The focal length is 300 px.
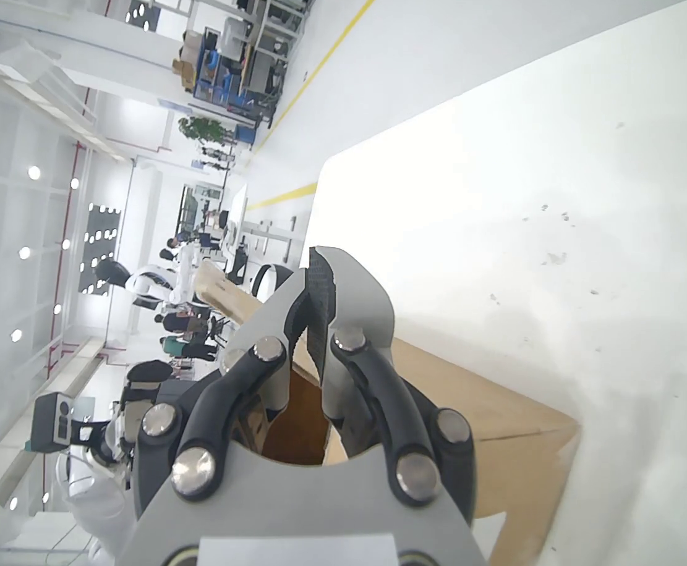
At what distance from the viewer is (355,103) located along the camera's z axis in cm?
214.3

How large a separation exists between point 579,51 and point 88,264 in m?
8.061

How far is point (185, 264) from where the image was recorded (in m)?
1.930

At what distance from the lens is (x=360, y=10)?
90.27 inches

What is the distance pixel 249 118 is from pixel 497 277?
20.375ft

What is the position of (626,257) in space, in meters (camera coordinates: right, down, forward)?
(0.191, -0.017, 0.208)

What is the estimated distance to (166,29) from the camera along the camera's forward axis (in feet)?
16.277

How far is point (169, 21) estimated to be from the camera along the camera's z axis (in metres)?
4.922

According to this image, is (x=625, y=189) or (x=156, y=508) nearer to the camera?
(x=156, y=508)

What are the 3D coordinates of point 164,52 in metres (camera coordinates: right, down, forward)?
(-3.210, -4.149, 4.704)

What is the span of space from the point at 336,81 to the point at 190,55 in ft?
12.803

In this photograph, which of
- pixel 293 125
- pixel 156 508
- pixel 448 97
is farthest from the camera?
pixel 293 125

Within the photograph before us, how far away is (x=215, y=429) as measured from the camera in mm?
59

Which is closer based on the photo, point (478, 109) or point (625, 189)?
point (625, 189)

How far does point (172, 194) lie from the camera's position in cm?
653.9

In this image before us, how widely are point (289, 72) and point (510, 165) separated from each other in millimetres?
5260

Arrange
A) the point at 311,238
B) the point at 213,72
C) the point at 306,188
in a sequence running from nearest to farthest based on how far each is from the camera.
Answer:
the point at 311,238, the point at 306,188, the point at 213,72

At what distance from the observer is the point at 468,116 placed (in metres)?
0.348

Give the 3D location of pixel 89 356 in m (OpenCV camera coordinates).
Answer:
(-5.264, 1.560, 5.557)

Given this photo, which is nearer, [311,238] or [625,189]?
[625,189]

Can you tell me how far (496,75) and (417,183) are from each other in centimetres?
103.0

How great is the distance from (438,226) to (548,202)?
129 mm

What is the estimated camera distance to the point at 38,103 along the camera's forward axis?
4.194 meters
